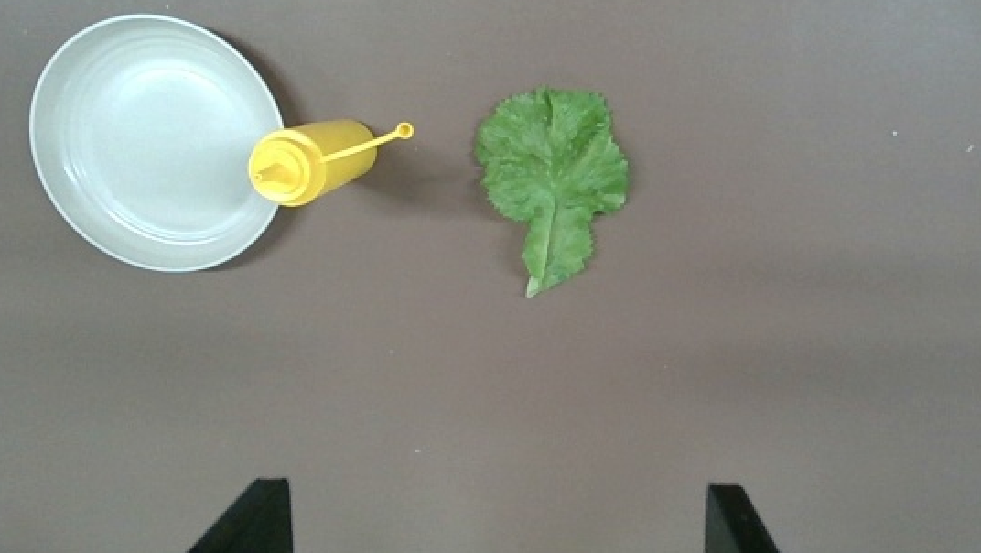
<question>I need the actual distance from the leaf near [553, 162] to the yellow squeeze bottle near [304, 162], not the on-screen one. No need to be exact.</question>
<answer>Estimated: 8 inches.</answer>
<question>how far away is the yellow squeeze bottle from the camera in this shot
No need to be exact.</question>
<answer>Estimated at 17 inches.</answer>
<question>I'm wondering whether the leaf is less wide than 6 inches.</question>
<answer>Yes</answer>
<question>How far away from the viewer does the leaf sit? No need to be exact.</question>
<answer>Close to 22 inches.</answer>
